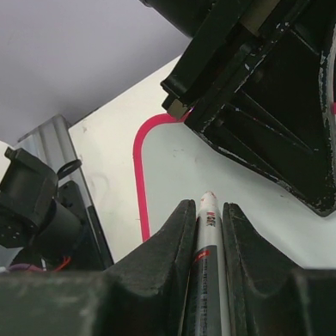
farther from camera: the marker at pixel (205, 296) or the surface at (224, 182)? Answer: The surface at (224, 182).
farther from camera: the surface at (130, 281) or the surface at (333, 254)? Answer: The surface at (333, 254).
farther from camera: the surface at (26, 266) or the surface at (290, 157)? Answer: The surface at (26, 266).
farther from camera: the surface at (254, 264) or the surface at (198, 29)? Answer: The surface at (198, 29).
